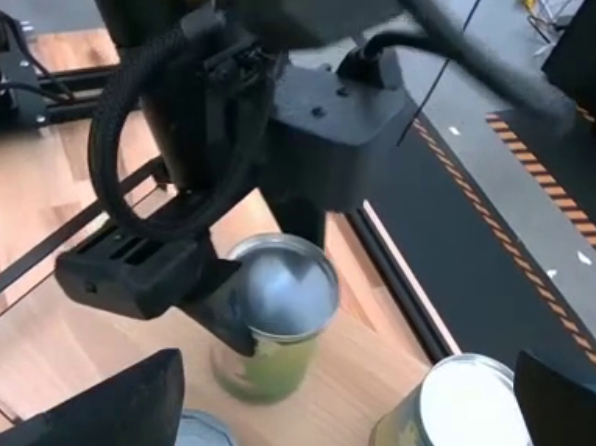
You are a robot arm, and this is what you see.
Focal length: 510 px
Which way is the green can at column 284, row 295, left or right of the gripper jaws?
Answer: left
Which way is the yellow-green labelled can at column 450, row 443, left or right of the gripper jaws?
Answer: right
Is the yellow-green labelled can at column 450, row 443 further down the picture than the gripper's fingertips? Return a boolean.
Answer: true
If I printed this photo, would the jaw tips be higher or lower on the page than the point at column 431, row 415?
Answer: higher
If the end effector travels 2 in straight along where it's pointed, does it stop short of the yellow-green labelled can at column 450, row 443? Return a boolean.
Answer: true
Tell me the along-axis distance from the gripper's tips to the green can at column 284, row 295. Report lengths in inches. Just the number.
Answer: 5.9
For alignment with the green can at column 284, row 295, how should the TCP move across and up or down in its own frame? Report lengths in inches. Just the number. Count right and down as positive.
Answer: [-0.9, 1.8]
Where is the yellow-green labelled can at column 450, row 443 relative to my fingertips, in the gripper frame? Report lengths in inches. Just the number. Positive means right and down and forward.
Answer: [2.4, 4.4, 4.5]
